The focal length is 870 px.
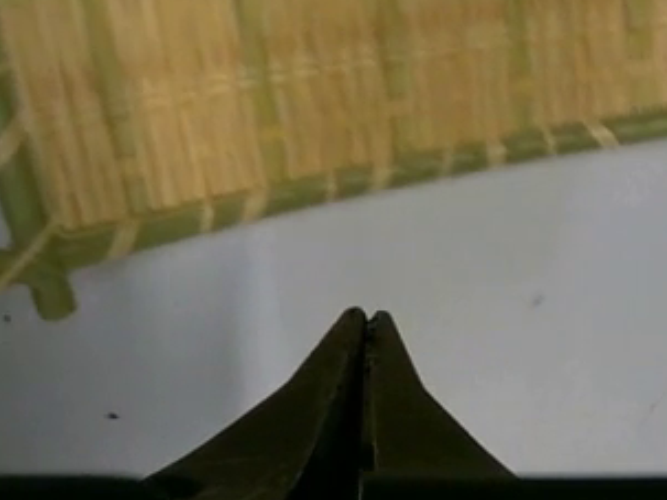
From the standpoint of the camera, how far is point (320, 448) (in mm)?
88

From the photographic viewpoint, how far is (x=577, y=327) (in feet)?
0.89

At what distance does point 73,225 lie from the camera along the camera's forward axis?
0.681 ft

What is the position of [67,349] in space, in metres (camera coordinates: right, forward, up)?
(-0.068, 0.230, -0.025)

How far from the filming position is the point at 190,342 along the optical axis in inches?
9.38

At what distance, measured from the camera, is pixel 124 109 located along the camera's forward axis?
20.1cm

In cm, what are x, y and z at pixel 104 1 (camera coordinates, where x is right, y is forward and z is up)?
(-5.0, 19.1, 5.4)

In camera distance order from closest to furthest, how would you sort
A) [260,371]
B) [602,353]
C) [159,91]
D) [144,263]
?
[159,91] < [144,263] < [260,371] < [602,353]

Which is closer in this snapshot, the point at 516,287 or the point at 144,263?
the point at 144,263

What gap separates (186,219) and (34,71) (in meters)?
0.05

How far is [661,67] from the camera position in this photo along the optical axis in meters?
0.23

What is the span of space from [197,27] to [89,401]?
0.345 feet

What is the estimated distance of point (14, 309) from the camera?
0.727 ft

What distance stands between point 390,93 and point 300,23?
3.0 cm

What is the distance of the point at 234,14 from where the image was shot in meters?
0.20

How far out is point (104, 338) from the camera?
23.1 centimetres

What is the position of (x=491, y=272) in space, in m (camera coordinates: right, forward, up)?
(0.047, 0.254, -0.006)

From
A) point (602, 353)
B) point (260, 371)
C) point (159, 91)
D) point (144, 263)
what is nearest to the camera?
point (159, 91)

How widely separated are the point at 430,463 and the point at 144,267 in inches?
6.08

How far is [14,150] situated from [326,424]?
0.428 ft

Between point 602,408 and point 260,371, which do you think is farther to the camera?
point 602,408

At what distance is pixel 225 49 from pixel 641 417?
194 mm

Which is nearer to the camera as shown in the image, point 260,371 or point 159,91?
point 159,91
